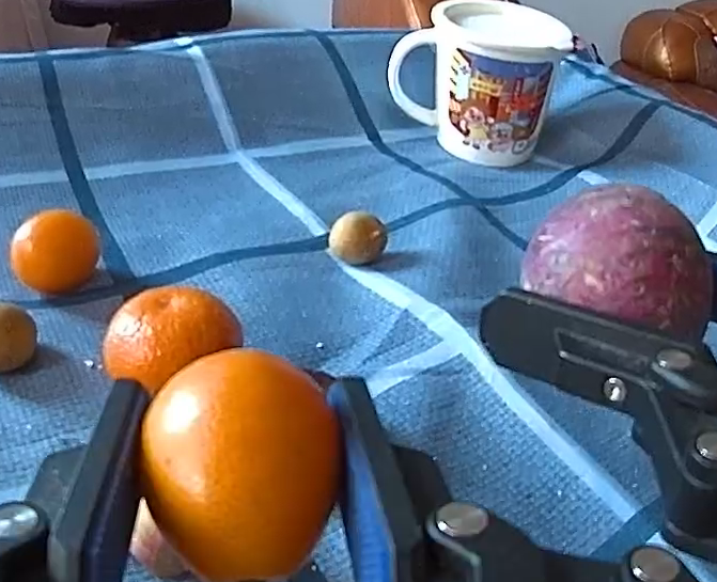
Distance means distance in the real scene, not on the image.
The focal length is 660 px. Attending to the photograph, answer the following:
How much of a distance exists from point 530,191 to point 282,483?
1.176 ft

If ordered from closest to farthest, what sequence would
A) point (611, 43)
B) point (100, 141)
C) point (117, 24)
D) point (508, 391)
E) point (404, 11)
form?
point (508, 391) → point (100, 141) → point (404, 11) → point (117, 24) → point (611, 43)

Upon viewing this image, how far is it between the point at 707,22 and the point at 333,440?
266.5 centimetres

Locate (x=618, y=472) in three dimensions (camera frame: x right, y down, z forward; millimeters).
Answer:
(94, 65, 213)

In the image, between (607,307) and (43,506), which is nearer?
(43,506)

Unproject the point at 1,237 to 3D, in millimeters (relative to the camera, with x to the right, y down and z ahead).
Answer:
(-173, -24, 284)

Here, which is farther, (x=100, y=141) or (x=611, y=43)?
(x=611, y=43)

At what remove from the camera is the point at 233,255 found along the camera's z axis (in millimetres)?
302

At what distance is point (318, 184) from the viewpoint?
37.9 cm

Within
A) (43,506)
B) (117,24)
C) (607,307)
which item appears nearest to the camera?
(43,506)

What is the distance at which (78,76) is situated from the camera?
0.368 m

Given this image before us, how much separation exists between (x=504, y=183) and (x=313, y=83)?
0.149 m

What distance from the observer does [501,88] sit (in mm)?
400

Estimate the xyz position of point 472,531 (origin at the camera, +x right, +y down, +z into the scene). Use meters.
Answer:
(0.016, 0.032, 0.081)

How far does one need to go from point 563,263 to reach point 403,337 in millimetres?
128

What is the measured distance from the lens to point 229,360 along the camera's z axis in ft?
0.338

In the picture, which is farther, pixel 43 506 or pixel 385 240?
pixel 385 240

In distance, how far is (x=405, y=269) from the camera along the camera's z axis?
0.306m

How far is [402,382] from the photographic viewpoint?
0.788 feet

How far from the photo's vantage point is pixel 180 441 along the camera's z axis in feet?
0.304

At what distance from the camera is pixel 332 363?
251 mm

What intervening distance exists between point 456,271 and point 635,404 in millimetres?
193

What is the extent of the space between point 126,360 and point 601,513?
6.50 inches
